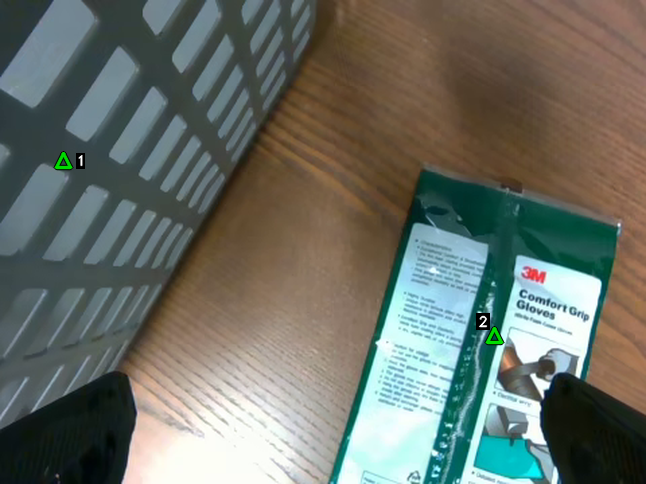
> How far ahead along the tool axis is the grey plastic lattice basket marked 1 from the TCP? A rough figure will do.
49 mm
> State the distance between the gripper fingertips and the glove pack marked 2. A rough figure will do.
205 mm
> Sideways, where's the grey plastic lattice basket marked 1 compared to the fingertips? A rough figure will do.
Left: 76 mm
